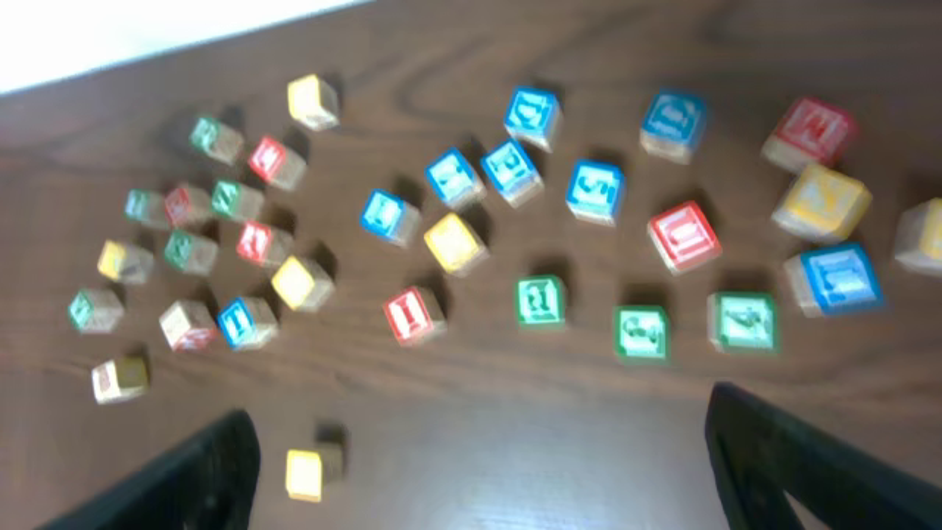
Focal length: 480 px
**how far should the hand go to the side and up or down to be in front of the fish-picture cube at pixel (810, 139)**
Move the gripper 7.9 inches to the right and 0.9 inches up.

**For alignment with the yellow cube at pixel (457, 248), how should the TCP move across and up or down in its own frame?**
To center the yellow cube at pixel (457, 248) on the tool axis, the gripper moves 0.3 inches to the left and 2.4 inches down.

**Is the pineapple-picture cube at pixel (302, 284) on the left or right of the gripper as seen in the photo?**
Going by the photo, left.

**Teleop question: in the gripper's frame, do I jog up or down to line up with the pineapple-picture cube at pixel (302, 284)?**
In gripper coordinates, the vertical direction toward the pineapple-picture cube at pixel (302, 284) is down.

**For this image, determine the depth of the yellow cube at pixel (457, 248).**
Maybe 13.5 inches.

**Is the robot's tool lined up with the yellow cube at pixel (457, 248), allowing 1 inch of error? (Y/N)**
N

